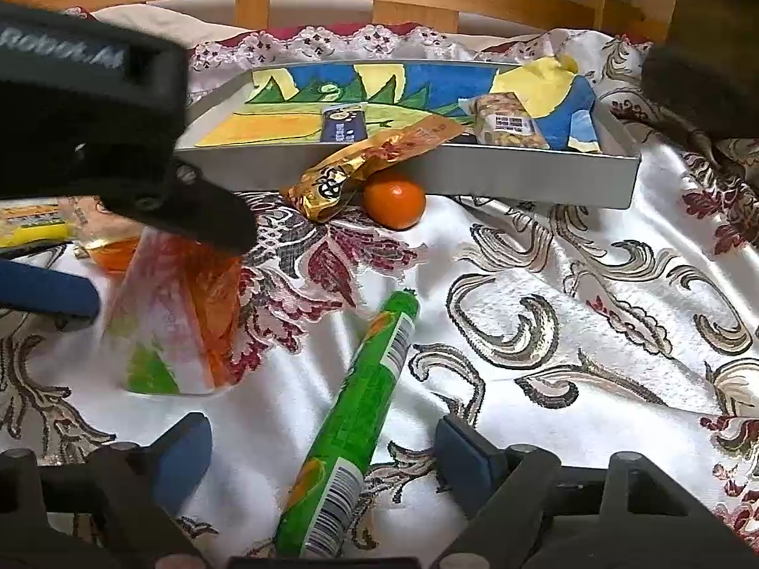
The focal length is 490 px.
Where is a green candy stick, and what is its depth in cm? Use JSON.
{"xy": [330, 481], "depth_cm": 12.0}
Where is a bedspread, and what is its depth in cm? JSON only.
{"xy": [672, 329], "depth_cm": 19.9}
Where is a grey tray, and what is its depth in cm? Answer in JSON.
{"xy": [600, 180], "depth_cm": 24.8}
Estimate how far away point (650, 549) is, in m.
0.051
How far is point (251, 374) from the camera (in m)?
0.175
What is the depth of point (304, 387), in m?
0.171
